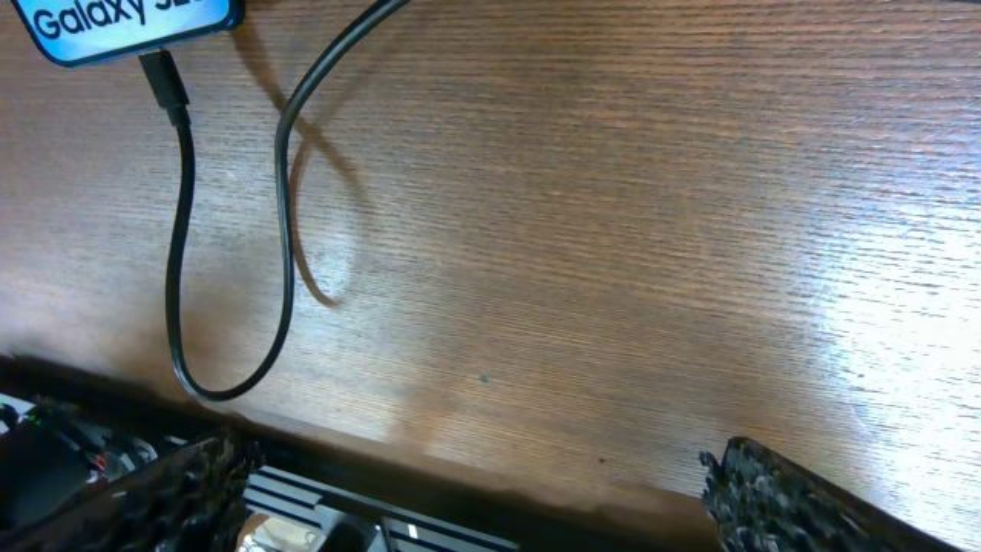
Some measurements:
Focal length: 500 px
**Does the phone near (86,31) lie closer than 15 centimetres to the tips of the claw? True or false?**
false

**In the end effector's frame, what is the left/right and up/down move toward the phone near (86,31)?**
left 13.8 centimetres / up 7.7 centimetres

